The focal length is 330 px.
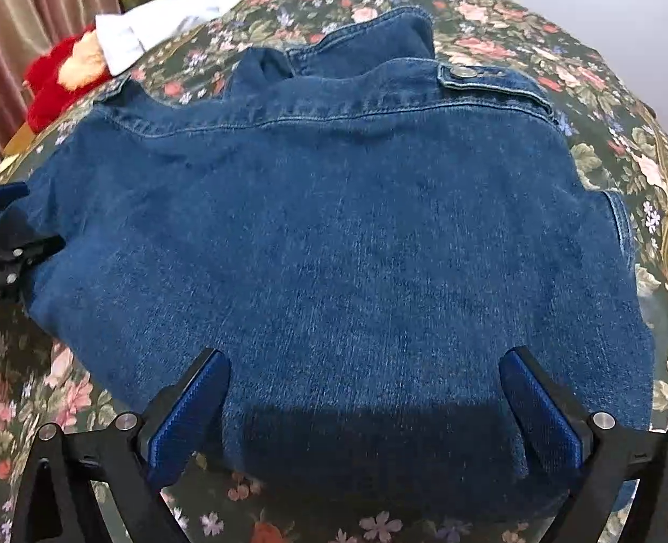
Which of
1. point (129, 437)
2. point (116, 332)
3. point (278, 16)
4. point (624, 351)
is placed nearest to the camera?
point (129, 437)

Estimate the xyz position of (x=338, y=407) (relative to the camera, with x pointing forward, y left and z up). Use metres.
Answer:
(0.113, -0.001, -0.049)

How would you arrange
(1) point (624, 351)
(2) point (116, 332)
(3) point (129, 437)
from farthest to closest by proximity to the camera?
(2) point (116, 332) > (1) point (624, 351) > (3) point (129, 437)

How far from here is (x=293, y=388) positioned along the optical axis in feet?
0.39

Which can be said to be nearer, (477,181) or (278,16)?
(477,181)

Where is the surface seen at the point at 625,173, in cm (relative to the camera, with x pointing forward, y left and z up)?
(19.4, -25.3, 8.3)

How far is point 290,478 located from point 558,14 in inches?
57.59

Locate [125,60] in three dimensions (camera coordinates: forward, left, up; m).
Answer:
(0.372, 0.350, 0.330)

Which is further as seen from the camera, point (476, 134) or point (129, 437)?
point (476, 134)

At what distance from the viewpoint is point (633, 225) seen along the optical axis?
0.546ft

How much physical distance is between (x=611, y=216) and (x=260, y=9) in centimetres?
51.7

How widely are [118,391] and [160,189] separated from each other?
126 mm

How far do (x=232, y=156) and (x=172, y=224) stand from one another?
0.195 feet

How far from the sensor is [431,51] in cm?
18.0

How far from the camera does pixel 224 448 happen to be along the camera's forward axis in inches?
4.46

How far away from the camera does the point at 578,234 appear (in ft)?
0.42

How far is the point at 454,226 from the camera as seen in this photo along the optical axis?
0.15 meters

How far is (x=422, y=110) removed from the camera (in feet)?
0.55

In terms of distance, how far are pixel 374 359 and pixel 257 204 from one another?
0.10 meters

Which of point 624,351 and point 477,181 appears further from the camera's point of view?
point 477,181

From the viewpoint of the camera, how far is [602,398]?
0.09 m

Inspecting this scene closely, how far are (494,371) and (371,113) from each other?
154 millimetres

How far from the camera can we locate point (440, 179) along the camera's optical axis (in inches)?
6.24
